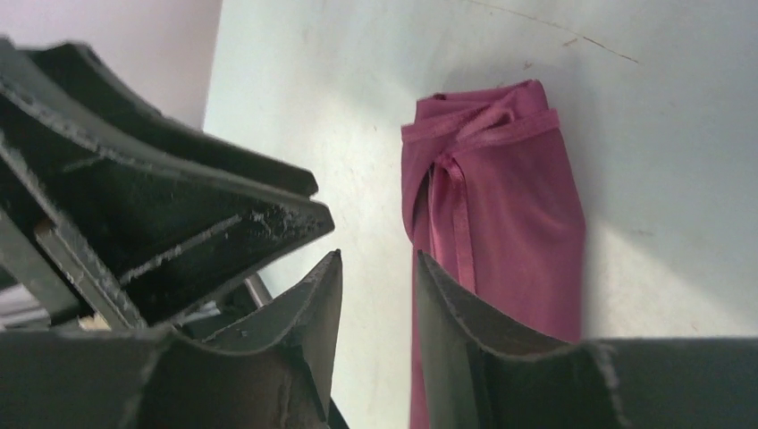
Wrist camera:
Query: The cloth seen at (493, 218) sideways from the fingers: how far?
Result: Something like 5.4 cm to the right.
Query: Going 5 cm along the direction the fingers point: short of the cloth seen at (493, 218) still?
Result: nope
